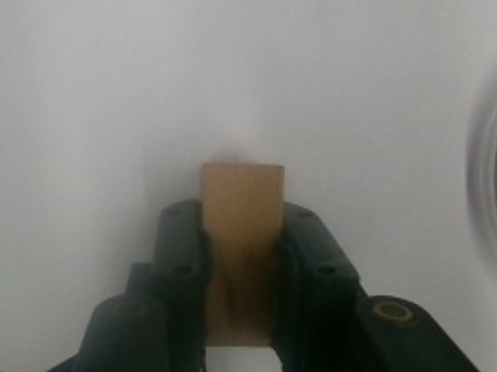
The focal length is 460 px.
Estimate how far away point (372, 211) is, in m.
0.111
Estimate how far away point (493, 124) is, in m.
0.111
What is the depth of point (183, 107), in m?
0.106
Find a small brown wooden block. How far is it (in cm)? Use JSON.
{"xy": [243, 188], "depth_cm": 8.7}
